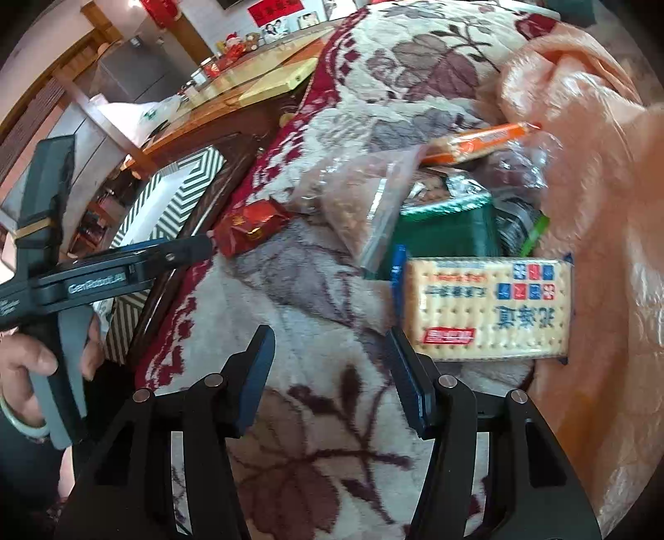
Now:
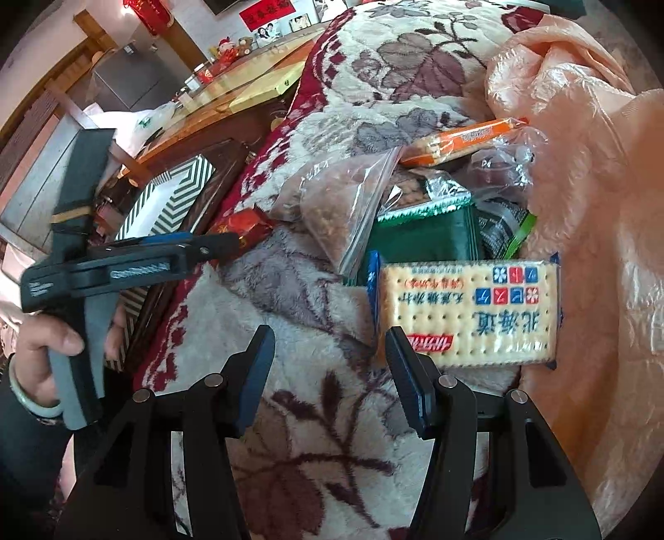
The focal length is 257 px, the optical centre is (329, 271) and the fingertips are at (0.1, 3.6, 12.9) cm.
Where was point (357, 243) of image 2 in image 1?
[380, 237]
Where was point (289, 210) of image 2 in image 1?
[307, 203]
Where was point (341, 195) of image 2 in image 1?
[364, 189]
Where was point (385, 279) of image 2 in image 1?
[411, 272]
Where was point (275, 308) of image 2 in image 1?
[292, 301]
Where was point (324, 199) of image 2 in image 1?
[346, 192]
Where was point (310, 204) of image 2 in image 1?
[331, 197]
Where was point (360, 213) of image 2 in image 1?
[382, 208]
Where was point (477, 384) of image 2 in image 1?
[493, 378]
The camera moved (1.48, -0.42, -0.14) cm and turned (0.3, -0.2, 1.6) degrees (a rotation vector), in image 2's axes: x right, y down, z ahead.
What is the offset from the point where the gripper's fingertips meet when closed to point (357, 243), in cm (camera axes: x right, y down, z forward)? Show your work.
In image 1: (380, 237)
Lens distortion: small
Without the rotation = (380, 237) rotated by (-0.3, 0.2, -1.6) degrees = (380, 237)
Shift in x = 380 − 357 = 23 px
Pixels from centre = 380 − 329 = 51 px
Depth = (focal length × move right − pixels from centre × move ahead) / shift = (257 × 1.48 − 51 × (-0.14)) / 23 = (380.36 − (-7.14)) / 23 = 387.5 / 23 = 16.8 cm
Right of the camera = (x − centre x) × depth / focal length = (357 − 329) × 16.8 / 257 = 1.8 cm
Down from the camera = (y − centre y) × depth / focal length = (243 − 271) × 16.8 / 257 = -1.8 cm
From the fingertips = (right, down, depth) − fingertips = (1.8, -1.8, 16.8) − (0.1, 3.6, 12.9) = (1.7, -5.4, 3.9) cm
Is that point where the fingertips would close? no
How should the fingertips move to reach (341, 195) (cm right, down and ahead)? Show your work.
In image 1: (364, 189)
Lens distortion: small
Without the rotation = (364, 189) rotated by (-0.3, 0.2, -1.6) degrees = (363, 189)
Shift in x = 363 − 341 = 22 px
Pixels from centre = 363 − 329 = 34 px
Depth = (focal length × move right − pixels from centre × move ahead) / shift = (257 × 1.48 − 34 × (-0.14)) / 22 = (380.36 − (-4.76)) / 22 = 385.12 / 22 = 17.5 cm
Right of the camera ≈ 0.9 cm
Down from the camera ≈ -5.4 cm
From the fingertips = (right, down, depth) − fingertips = (0.9, -5.4, 17.5) − (0.1, 3.6, 12.9) = (0.8, -9.0, 4.6) cm
Is that point where the fingertips would close? no
